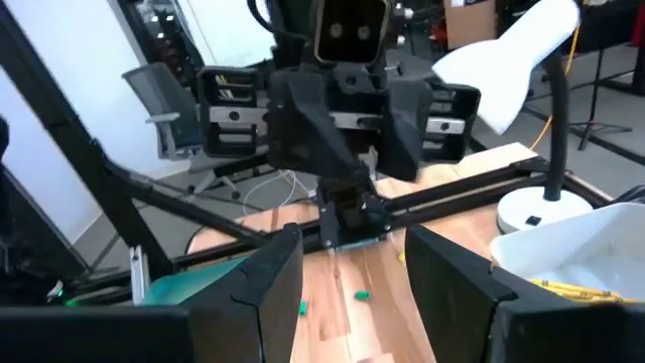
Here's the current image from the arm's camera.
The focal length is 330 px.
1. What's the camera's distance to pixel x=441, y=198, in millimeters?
Around 619 millimeters.
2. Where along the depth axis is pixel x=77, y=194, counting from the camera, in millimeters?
Around 2690 millimeters.
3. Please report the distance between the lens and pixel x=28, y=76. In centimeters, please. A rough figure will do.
Around 42 centimeters.
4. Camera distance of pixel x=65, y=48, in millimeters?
Around 2643 millimeters.
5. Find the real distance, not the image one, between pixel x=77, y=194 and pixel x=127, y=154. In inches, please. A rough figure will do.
Around 22 inches.
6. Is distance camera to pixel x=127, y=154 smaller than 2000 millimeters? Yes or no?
No.
